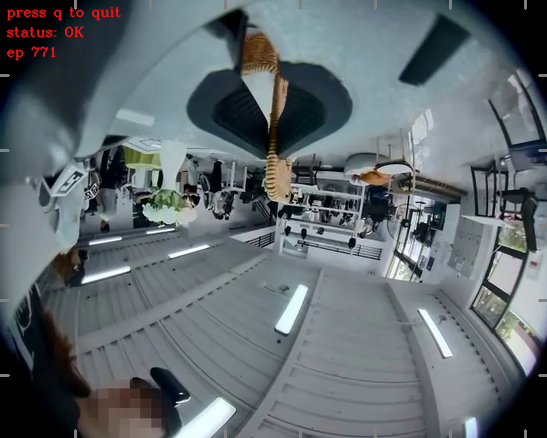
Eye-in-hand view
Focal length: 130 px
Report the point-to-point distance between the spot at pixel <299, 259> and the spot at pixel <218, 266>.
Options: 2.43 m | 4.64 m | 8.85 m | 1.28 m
2.43 m
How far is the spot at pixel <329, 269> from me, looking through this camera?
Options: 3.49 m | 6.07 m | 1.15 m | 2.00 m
3.49 m
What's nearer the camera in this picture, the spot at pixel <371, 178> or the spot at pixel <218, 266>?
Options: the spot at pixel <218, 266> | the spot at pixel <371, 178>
the spot at pixel <371, 178>
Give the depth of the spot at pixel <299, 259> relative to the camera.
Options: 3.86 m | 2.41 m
3.86 m
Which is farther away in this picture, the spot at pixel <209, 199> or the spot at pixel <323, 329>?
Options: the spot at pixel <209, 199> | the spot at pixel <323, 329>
the spot at pixel <209, 199>
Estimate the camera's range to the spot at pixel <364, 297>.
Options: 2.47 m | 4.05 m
2.47 m
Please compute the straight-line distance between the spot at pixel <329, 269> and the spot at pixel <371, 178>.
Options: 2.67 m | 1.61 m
2.67 m
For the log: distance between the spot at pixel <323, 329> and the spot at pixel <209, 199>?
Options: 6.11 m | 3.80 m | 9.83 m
3.80 m
